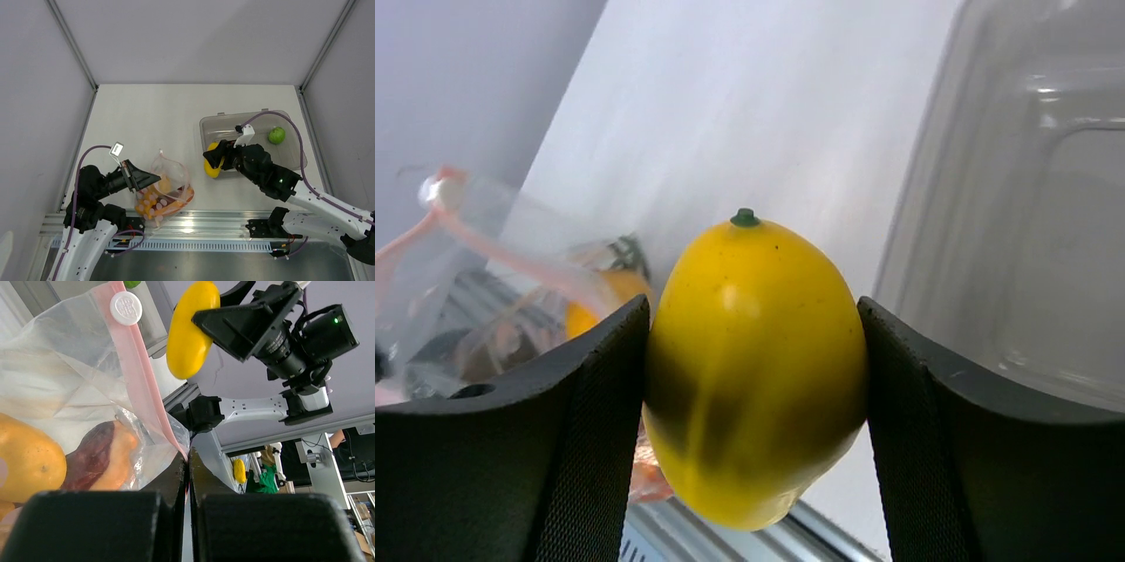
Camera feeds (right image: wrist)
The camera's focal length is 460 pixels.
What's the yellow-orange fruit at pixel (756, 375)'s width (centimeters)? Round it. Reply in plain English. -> Around 8 cm across.
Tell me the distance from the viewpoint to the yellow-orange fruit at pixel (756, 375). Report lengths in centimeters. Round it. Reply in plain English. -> It's roughly 11 cm from the lens.
